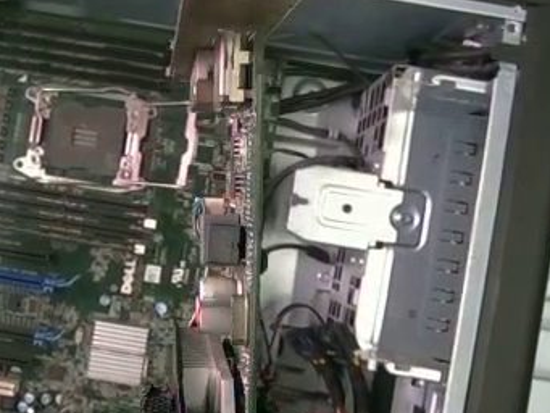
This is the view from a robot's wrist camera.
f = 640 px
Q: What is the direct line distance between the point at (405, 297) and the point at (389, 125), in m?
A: Around 0.111 m, point to point.
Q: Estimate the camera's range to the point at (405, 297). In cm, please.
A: 41.9 cm from the camera.
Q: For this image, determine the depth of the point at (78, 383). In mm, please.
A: The camera is 466 mm from the point at (78, 383).
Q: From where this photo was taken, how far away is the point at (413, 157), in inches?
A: It's 16.7 in away.
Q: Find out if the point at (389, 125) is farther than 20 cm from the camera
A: Yes
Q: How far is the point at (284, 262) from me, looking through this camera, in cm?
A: I'd estimate 50.1 cm.
